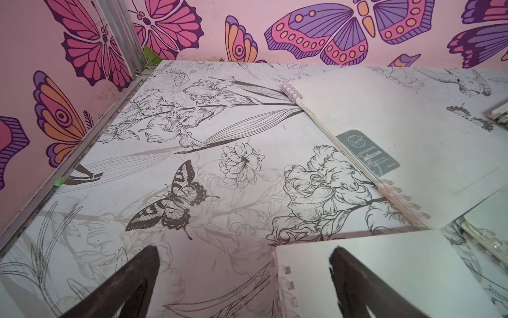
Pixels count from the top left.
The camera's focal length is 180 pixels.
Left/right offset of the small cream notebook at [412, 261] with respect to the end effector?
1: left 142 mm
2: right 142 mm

2: right 142 mm

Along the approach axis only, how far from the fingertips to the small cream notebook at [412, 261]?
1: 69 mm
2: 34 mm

2: 34 mm

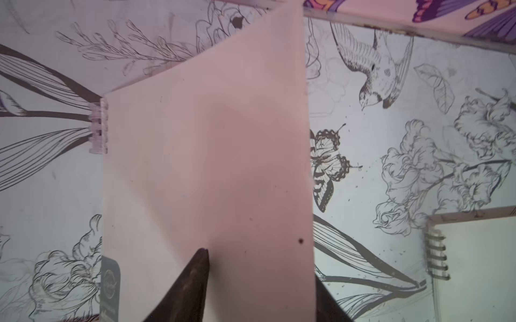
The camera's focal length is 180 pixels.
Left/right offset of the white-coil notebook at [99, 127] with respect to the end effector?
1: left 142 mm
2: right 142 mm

1: left 142 mm

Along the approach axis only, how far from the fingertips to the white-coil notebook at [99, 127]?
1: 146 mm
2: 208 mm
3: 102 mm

3: 102 mm

